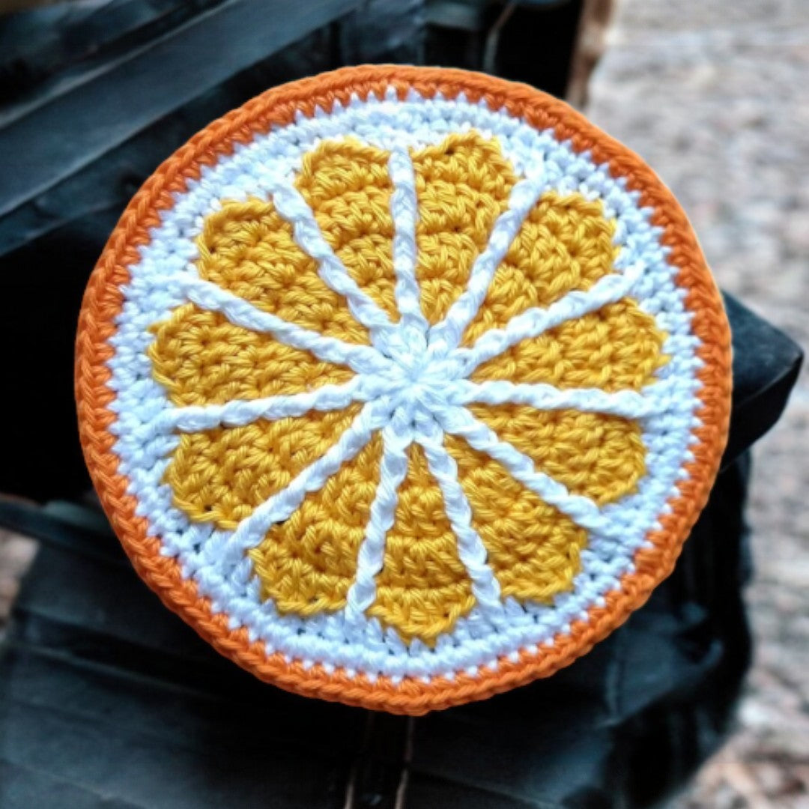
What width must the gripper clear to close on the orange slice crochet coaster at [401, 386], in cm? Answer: 12.0 cm.
